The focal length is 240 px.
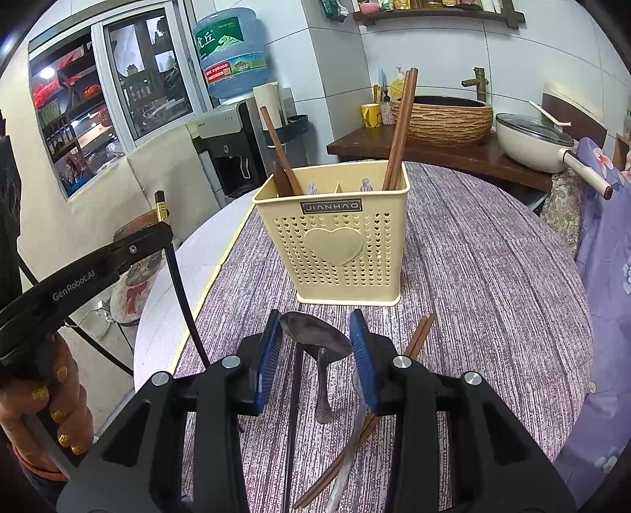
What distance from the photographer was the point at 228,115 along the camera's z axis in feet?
2.269

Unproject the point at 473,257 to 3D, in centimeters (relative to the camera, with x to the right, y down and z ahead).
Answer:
(22.5, 0.4, 29.6)

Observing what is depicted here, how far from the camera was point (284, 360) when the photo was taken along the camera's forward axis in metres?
0.248

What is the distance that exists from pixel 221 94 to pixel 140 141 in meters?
0.377

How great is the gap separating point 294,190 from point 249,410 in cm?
23.0

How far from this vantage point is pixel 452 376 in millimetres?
191

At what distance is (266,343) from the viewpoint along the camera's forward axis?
85 mm

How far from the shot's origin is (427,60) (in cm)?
70.3

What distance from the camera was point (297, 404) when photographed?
0.677ft

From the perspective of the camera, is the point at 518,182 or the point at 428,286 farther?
the point at 518,182

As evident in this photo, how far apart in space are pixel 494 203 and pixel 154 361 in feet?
2.127

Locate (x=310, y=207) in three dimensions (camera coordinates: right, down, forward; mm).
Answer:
(-5, -40, 203)

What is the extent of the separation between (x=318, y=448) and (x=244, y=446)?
7.5 centimetres

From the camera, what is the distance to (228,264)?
15.57 inches

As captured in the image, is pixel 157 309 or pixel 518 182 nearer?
pixel 157 309

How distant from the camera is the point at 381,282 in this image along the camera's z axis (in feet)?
0.832

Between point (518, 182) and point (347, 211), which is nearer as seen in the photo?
point (347, 211)

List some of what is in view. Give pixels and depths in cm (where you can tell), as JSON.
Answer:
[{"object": "cream utensil holder", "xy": [339, 253], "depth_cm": 23.3}, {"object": "metal spoon", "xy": [316, 336]}]
